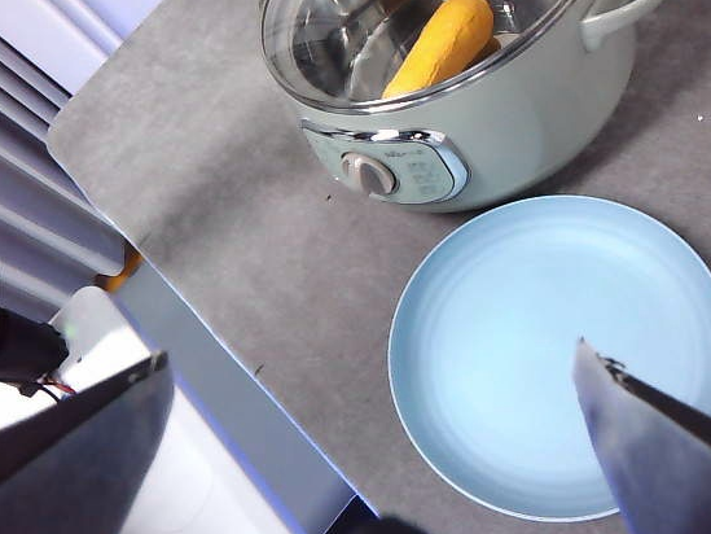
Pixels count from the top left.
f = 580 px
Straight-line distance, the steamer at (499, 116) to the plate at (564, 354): 15.0 centimetres.
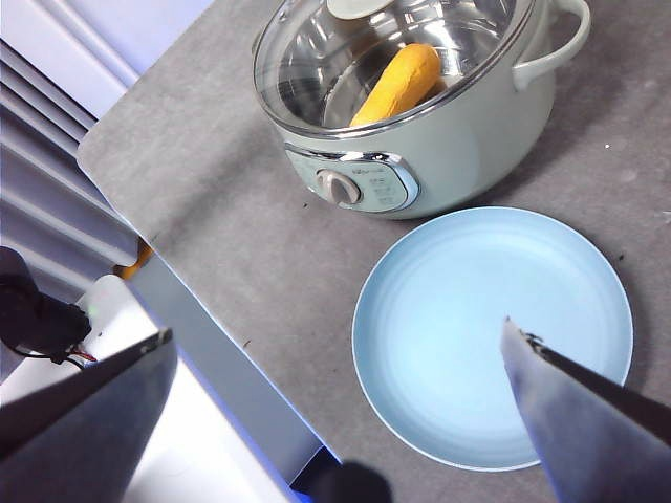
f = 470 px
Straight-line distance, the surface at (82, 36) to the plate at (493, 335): 133.7 centimetres.
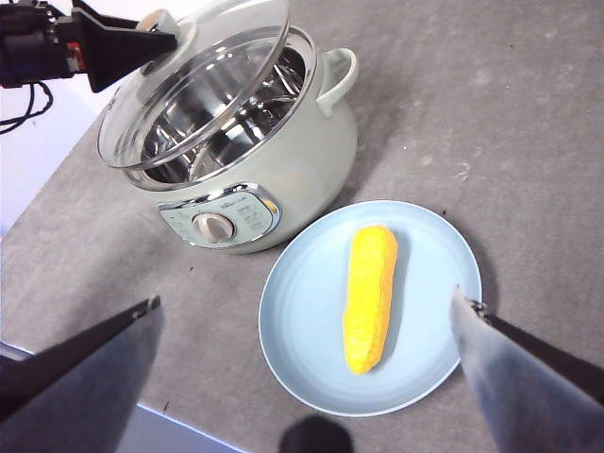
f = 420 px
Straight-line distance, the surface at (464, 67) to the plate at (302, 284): 32.6 centimetres.
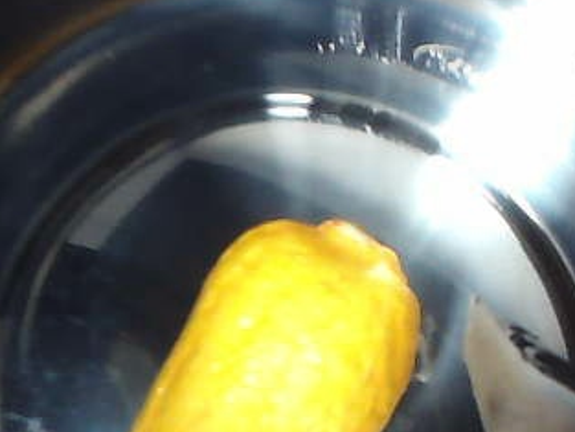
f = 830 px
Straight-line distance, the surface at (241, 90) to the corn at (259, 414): 8.7 centimetres.
